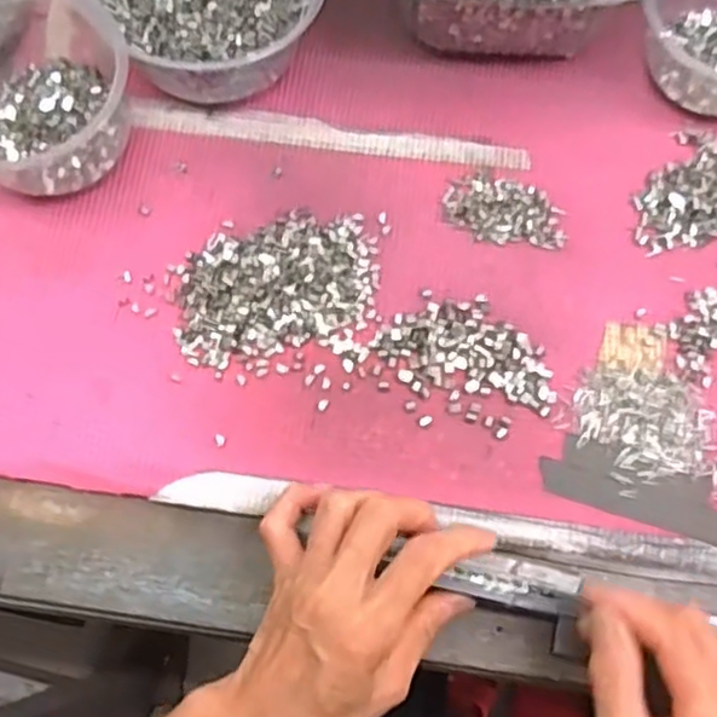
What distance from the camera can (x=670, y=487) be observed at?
410 mm

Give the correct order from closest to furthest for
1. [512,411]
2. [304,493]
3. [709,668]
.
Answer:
1. [709,668]
2. [304,493]
3. [512,411]

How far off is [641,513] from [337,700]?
7.25 inches

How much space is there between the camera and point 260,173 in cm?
48.3

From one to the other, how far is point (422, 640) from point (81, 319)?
0.815 ft

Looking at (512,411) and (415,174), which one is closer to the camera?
(512,411)

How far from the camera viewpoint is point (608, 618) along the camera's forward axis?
332mm

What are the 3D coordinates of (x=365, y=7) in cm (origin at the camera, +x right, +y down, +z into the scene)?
(0.6, -21.5, 52.0)

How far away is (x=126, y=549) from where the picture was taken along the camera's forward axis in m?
0.413

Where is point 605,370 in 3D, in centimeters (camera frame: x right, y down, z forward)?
(13.6, 0.8, 43.6)

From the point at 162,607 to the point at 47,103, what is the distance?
0.934 ft

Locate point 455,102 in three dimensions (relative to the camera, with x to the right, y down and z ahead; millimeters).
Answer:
(61, -156, 508)

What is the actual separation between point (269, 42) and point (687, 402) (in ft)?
0.986

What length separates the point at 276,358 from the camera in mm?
438

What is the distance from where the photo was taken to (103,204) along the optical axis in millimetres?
474

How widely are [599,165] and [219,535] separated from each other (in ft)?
1.014

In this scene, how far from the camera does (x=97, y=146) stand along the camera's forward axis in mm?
463

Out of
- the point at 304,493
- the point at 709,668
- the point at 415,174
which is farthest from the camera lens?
the point at 415,174

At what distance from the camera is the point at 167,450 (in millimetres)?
419

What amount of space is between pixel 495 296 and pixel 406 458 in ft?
0.348

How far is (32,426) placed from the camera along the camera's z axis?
42.7 cm
